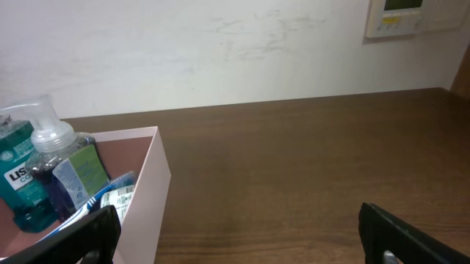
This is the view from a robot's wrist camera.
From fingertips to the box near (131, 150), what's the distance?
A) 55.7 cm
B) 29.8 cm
B) 29.8 cm
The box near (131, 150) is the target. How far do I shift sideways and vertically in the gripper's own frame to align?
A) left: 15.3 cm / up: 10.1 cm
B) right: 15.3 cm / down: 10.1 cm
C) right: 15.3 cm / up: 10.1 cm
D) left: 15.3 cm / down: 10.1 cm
D) left: 15.3 cm / down: 10.1 cm
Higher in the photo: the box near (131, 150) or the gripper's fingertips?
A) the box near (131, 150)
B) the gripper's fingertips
A) the box near (131, 150)
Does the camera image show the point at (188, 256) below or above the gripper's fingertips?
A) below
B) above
A) below
